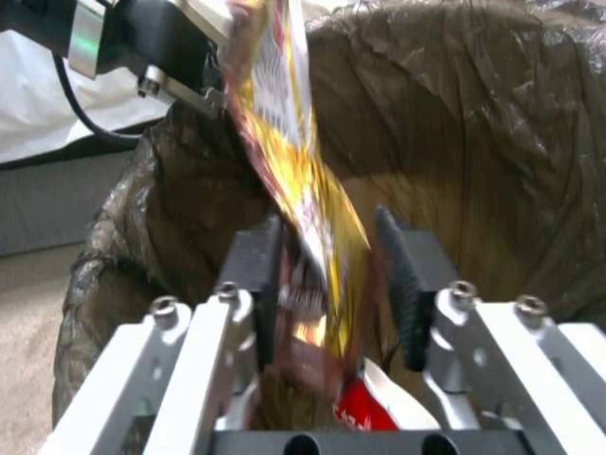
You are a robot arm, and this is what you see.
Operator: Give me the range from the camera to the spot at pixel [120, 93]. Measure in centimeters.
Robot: Approx. 53.6 centimetres.
